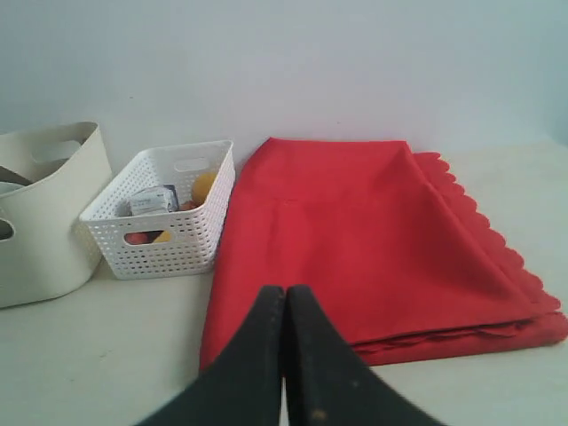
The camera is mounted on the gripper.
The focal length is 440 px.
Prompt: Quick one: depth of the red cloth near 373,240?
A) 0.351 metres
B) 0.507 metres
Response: B

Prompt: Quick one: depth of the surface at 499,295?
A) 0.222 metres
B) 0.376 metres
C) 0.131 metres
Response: B

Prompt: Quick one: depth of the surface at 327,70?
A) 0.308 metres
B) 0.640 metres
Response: B

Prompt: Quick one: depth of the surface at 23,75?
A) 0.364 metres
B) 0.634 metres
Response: B

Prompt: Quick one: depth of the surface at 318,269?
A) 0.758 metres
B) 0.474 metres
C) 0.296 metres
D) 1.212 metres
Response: B

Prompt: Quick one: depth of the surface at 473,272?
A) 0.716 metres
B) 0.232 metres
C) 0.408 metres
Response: C

